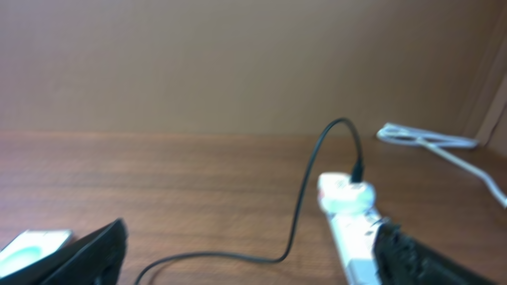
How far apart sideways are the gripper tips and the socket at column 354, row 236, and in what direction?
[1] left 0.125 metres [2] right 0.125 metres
[2] right 0.125 metres

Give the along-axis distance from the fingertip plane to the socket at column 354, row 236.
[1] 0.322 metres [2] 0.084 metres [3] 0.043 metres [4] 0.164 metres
[4] 0.164 metres

